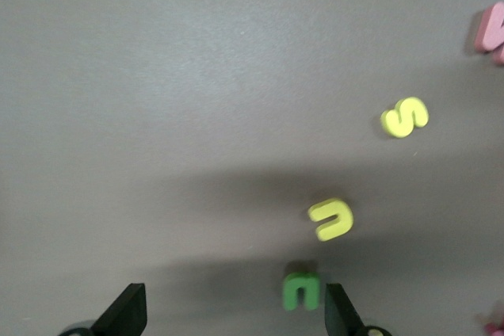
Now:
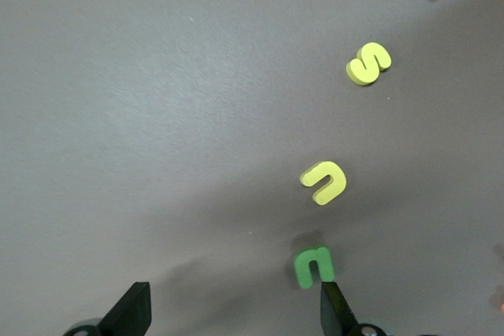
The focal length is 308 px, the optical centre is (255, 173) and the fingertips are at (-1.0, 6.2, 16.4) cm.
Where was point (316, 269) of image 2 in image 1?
[302, 296]
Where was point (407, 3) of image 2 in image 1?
[460, 64]
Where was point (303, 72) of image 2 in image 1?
[339, 110]
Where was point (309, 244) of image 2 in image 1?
[302, 271]
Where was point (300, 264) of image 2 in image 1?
[289, 287]
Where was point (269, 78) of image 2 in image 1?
[304, 108]
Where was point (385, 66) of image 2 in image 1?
[420, 124]
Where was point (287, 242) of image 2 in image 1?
[282, 264]
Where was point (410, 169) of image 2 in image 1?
[417, 226]
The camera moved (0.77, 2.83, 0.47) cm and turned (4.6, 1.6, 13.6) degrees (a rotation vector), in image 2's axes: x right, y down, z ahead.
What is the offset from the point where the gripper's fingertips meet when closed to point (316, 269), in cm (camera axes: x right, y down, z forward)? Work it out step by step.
In image 1: (302, 296)
Lens distortion: small
Corrected for the turn = (302, 296) rotated by (-4.6, -1.6, -13.6) degrees = (326, 311)
Parallax in y = 311 - 269 = 42 px
Pixels from centre = 311 - 173 = 138 px
Depth = (focal length × move down - pixels from centre × move ahead) / parallax = (308 × 2.83 - 138 × 0.47) / 42 = (871.64 - 64.86) / 42 = 806.78 / 42 = 19.2 cm
Right of the camera = (x - centre x) × depth / focal length = (316 - 255) × 19.2 / 308 = 3.8 cm
Down from the camera = (y - centre y) × depth / focal length = (269 - 173) × 19.2 / 308 = 6.0 cm
Offset = (right, down, depth) - fingertips = (3.8, 6.0, 19.2) - (-1.0, 6.2, 16.4) = (4.8, -0.2, 2.8) cm
Between the fingers? no
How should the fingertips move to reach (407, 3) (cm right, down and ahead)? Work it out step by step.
In image 1: (460, 64)
Lens distortion: small
Corrected for the turn = (460, 64) rotated by (-4.6, -1.6, -13.6) degrees = (415, 51)
Parallax in y = 51 - 3 = 48 px
Pixels from centre = 51 - 173 = -122 px
Depth = (focal length × move down - pixels from centre × move ahead) / parallax = (308 × 2.83 - (-122) × 0.47) / 48 = (871.64 - (-57.34)) / 48 = 928.98 / 48 = 19.4 cm
Right of the camera ≈ 9.7 cm
Down from the camera ≈ -10.9 cm
Offset = (right, down, depth) - fingertips = (9.7, -10.9, 19.4) - (-1.0, 6.2, 16.4) = (10.7, -17.1, 3.0) cm
Between the fingers? no
